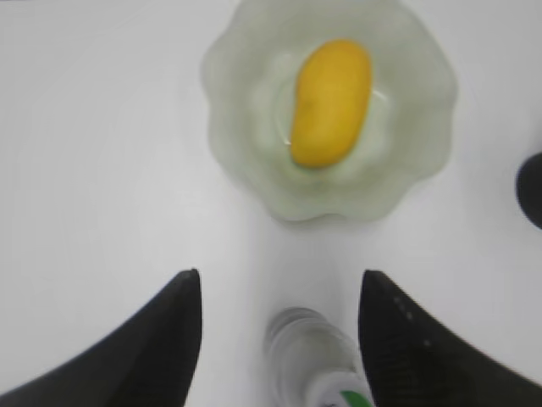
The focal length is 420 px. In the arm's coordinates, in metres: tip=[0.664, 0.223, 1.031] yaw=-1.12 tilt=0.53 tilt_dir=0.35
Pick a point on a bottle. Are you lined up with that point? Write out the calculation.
Bottle: at (313, 359)
Where the gripper would land: (259, 274)
Error right in the image: about 0.026 m
Error up in the image: about -0.038 m
Image right, in the arm's axes = (cos(yaw), sin(yaw)) = (cos(-1.12), sin(-1.12)) = (0.436, -0.900)
Image up, in the arm's axes = (-sin(yaw), cos(yaw)) = (0.900, 0.436)
Move = error right * image right + error up * image up = 0.026 * (0.436, -0.900) + (-0.038) * (0.900, 0.436) = (-0.023, -0.040) m
Goal = tip + move = (0.664, 0.223) + (-0.023, -0.040) = (0.641, 0.183) m
Distance to move = sqrt((-0.023)^2 + (-0.040)^2) = 0.046 m
Lined up (within 0.02 m)? 0.046 >= 0.02, so no
